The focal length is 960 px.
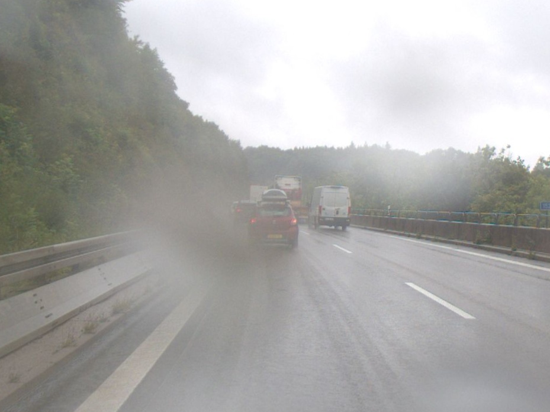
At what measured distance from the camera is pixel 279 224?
31.8 meters

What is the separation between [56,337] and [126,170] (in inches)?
1272

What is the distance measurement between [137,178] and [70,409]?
4009cm

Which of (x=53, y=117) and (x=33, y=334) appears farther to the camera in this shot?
(x=53, y=117)

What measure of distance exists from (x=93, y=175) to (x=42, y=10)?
2302cm

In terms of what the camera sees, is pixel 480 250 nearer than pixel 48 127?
Yes

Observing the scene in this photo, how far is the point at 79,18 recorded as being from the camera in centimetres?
7343

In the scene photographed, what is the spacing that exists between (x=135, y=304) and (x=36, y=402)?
588 centimetres

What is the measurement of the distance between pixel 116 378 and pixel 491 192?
165ft

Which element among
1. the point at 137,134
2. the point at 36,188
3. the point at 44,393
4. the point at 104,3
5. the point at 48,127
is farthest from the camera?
the point at 104,3

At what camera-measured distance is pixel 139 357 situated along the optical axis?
965cm

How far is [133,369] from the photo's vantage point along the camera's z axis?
903 cm

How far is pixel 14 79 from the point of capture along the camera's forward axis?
109ft

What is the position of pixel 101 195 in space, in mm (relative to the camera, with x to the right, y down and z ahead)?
(-5978, -357, 33324)

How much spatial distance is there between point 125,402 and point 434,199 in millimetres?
59189

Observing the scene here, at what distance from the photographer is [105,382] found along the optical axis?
819 cm

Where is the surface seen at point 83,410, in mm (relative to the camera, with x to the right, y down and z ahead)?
(-1409, 1439, 7114)

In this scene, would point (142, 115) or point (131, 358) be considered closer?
point (131, 358)

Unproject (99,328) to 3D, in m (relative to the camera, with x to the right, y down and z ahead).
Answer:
(-2.00, 1.34, 11.04)

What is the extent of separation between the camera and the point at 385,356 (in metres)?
9.77

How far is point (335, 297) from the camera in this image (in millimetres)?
15797

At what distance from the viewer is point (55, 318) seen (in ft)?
35.5

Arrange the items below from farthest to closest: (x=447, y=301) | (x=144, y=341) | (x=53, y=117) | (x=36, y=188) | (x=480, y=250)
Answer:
1. (x=53, y=117)
2. (x=480, y=250)
3. (x=36, y=188)
4. (x=447, y=301)
5. (x=144, y=341)
